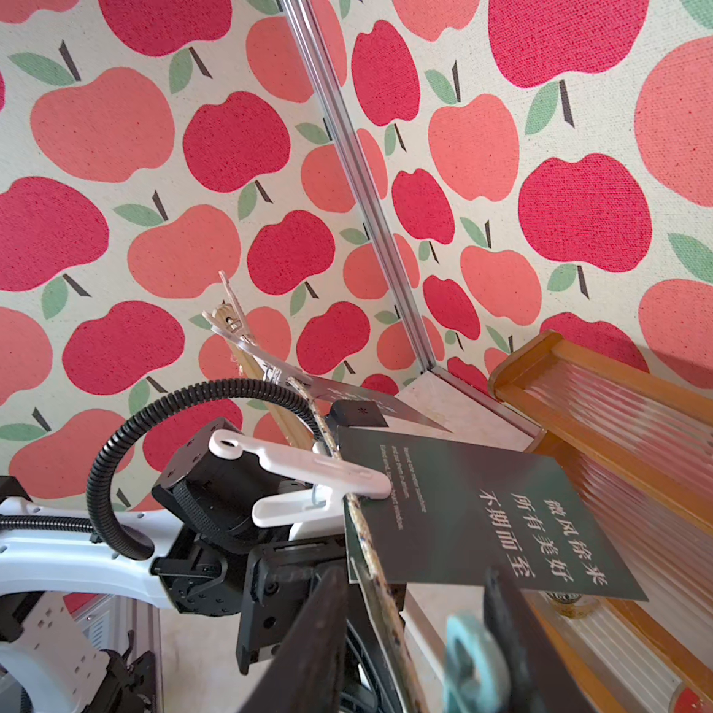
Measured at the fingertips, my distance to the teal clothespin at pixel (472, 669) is 2.2 centimeters.
